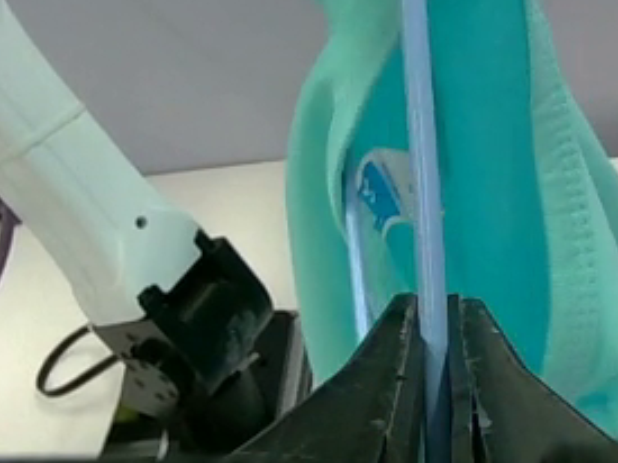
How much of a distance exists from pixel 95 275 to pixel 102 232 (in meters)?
0.024

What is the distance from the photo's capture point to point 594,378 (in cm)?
23.3

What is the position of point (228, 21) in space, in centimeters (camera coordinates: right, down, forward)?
(-6.3, -16.9, 71.9)

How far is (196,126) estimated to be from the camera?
31.34 inches

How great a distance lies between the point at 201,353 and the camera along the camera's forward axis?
0.493m

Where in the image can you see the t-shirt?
[524,126]

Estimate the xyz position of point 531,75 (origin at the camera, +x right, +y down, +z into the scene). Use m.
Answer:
(0.054, -0.038, 0.207)

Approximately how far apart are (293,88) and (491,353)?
0.660m

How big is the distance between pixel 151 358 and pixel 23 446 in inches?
7.55

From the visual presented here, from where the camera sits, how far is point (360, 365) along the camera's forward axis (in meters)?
0.110

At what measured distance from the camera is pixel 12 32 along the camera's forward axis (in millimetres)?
442

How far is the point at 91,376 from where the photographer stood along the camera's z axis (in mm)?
655

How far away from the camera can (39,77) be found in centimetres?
44.7

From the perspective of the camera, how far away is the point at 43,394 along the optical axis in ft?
2.177

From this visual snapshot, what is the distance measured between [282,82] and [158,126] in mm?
123
